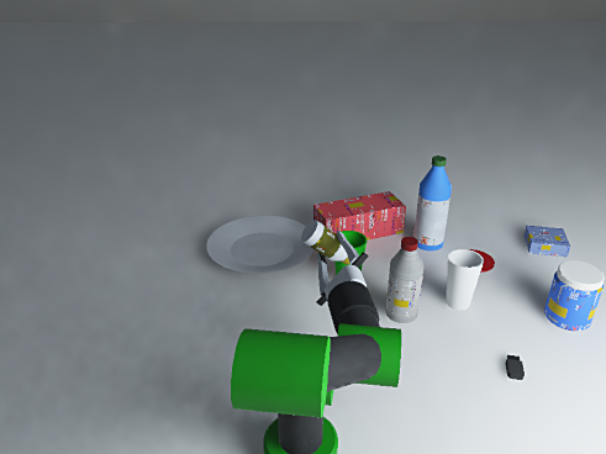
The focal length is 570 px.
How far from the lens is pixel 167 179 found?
160.2cm

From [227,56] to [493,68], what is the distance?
1.27 meters

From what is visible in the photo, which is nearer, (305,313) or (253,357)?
(253,357)

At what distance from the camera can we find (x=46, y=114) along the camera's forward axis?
2.05 meters

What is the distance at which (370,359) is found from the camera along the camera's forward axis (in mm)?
720

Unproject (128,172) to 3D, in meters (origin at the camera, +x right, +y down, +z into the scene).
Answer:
(-0.495, -0.156, 1.642)

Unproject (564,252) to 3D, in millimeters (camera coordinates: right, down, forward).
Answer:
(591, 57, 1255)

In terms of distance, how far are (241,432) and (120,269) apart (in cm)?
52.1

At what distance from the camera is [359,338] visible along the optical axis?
729 mm

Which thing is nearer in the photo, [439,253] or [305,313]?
[305,313]

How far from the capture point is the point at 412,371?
95.8 centimetres

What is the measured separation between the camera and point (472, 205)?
1.47 meters

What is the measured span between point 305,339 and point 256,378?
6.0cm

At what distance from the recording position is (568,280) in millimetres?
1003

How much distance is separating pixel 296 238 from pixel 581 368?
648 millimetres

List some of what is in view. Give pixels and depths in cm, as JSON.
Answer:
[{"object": "jar", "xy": [574, 295], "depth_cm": 100.2}, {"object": "bottle", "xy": [323, 242], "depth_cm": 103.7}, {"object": "box", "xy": [363, 215], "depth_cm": 128.4}]

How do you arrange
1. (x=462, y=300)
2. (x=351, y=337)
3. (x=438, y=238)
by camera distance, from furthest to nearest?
(x=438, y=238) → (x=462, y=300) → (x=351, y=337)

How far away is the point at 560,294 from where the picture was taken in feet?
3.35
